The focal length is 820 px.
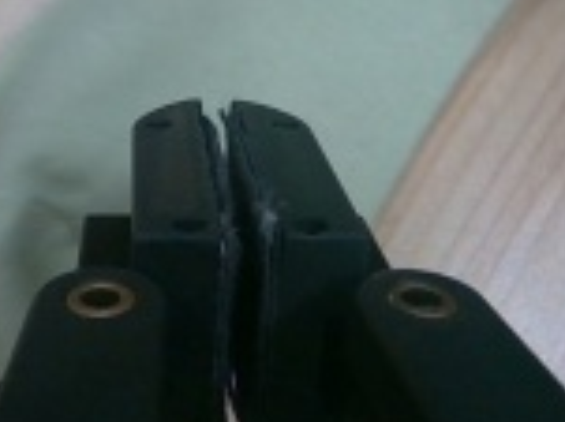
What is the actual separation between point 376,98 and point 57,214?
2.81 inches

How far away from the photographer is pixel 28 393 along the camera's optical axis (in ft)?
0.20

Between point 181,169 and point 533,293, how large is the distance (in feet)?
0.32

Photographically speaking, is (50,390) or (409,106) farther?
(409,106)

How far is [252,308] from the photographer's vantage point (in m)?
0.08

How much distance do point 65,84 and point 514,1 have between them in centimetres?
10.3

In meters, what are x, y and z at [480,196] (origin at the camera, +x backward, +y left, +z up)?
(-0.173, -0.039, 0.003)

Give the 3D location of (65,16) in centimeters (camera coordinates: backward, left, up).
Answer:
(-16.8, 4.7, 4.2)

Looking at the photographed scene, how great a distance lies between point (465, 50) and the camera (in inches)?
7.26

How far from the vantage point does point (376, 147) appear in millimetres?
171

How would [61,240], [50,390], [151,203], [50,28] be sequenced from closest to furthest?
[50,390]
[151,203]
[61,240]
[50,28]

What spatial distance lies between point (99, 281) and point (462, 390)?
0.03m

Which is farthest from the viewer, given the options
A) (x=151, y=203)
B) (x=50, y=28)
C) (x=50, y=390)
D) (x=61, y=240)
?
(x=50, y=28)

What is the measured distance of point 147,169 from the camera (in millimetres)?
90

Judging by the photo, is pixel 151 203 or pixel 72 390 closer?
pixel 72 390

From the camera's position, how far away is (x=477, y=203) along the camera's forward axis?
172 millimetres

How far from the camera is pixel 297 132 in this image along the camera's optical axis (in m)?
0.10

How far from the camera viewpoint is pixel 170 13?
173 mm

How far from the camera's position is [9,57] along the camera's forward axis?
162 mm

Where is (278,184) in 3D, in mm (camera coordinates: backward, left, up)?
(-87, 1, 3)

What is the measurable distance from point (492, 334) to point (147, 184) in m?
0.04

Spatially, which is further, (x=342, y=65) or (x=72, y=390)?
(x=342, y=65)
